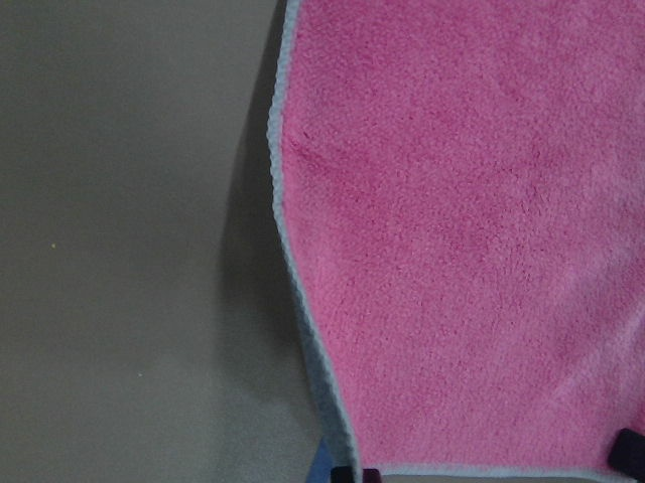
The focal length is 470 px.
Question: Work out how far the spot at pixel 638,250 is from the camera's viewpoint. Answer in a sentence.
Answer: Seen from the camera, the spot at pixel 638,250 lies at a depth of 23.6 cm.

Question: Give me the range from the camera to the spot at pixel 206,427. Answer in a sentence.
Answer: From the lens, the spot at pixel 206,427 is about 18.7 cm away.

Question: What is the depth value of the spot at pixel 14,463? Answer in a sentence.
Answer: The spot at pixel 14,463 is at a depth of 16.8 cm.

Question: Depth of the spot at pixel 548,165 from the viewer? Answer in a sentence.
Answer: The range from the camera to the spot at pixel 548,165 is 21.3 cm.

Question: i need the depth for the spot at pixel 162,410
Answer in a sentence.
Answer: The camera sees the spot at pixel 162,410 at a depth of 18.1 cm.

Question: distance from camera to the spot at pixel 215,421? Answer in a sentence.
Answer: From the viewpoint of this photo, the spot at pixel 215,421 is 18.7 cm away.

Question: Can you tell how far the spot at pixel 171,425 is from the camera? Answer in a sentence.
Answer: The distance between the lens and the spot at pixel 171,425 is 18.3 cm.

